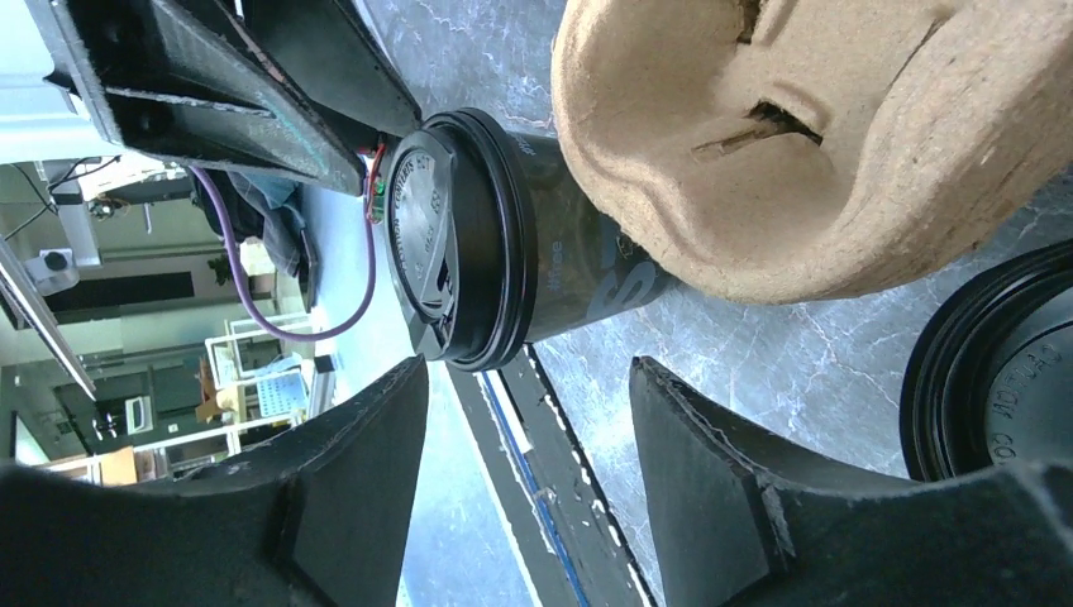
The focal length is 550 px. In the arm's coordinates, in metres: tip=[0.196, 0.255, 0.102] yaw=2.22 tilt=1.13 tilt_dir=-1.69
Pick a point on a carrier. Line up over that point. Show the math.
Carrier: at (785, 139)
Spot straight below the gripper: (746, 321)
Gap right in the image ≈ 0.038 m
Gap up in the image ≈ 0.059 m
Image right, in the arm's axes = (cos(yaw), sin(yaw)) = (cos(2.22), sin(2.22)) = (-0.605, 0.797)
Image up, in the arm's axes = (-sin(yaw), cos(yaw)) = (-0.797, -0.605)
Move = gap right · image right + gap up · image up = 0.038 · (-0.605, 0.797) + 0.059 · (-0.797, -0.605) = (-0.070, -0.005) m
Target = tip + move = (0.196, 0.255) + (-0.070, -0.005) = (0.126, 0.250) m
Distance to move = √((-0.070)² + (-0.005)²) = 0.070 m
Lined up already (within 0.02 m)? 0.070 ≥ 0.02, so no
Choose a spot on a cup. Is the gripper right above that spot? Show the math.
Cup: at (558, 266)
Spot straight below the gripper: (746, 321)
Gap right in the image ≈ -0.017 m
Gap up in the image ≈ 0.023 m
Image right, in the arm's axes = (cos(yaw), sin(yaw)) = (cos(2.22), sin(2.22)) = (-0.605, 0.797)
Image up, in the arm's axes = (-sin(yaw), cos(yaw)) = (-0.797, -0.605)
Move = gap right · image right + gap up · image up = -0.017 · (-0.605, 0.797) + 0.023 · (-0.797, -0.605) = (-0.008, -0.027) m
Target = tip + move = (0.196, 0.255) + (-0.008, -0.027) = (0.188, 0.228) m
Distance to move = √((-0.008)² + (-0.027)²) = 0.028 m
Lined up (within 0.02 m)? 0.028 ≥ 0.02, so no
